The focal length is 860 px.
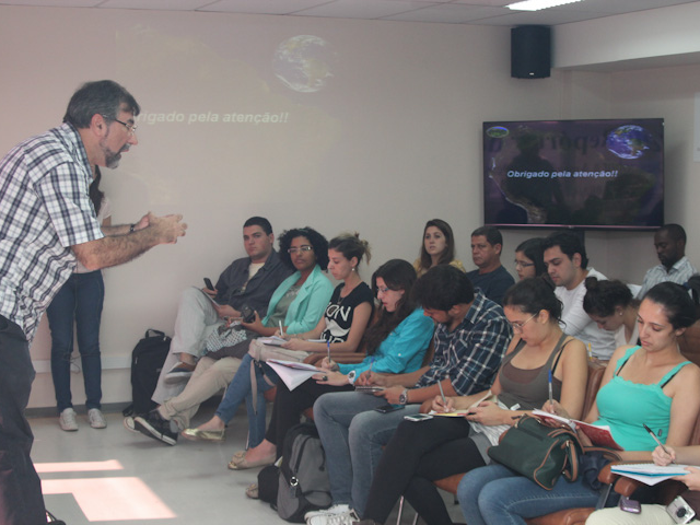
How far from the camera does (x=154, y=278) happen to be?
6.28 m

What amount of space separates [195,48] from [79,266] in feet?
5.90

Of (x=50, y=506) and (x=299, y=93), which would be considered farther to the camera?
(x=299, y=93)

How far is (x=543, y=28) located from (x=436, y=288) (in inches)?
151

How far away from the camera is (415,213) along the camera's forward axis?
6.95 meters

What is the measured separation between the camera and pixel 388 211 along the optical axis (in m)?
6.87

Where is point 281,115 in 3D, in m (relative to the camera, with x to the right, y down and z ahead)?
(-0.51, -1.11, 6.49)

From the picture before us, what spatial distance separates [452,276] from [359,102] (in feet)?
10.5

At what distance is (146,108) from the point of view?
6149mm

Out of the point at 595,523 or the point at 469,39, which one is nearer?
the point at 595,523

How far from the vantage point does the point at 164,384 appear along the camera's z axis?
5.79 meters

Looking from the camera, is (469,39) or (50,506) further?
(469,39)

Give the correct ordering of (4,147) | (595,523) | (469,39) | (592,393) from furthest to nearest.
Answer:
(469,39), (4,147), (592,393), (595,523)

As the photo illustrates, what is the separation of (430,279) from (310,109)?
307 centimetres

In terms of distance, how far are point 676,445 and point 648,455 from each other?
106 millimetres

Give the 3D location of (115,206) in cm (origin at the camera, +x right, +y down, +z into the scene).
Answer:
(-167, -40, 612)

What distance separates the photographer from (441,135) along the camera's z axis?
22.9 feet

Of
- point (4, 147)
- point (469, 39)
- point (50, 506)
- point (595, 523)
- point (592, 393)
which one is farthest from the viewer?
point (469, 39)

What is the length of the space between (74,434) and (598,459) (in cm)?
386

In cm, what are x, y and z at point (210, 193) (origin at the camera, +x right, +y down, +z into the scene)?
(-103, -51, 636)

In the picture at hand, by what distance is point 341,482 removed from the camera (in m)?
4.00

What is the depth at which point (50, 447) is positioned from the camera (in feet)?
17.8

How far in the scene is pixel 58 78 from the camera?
235 inches
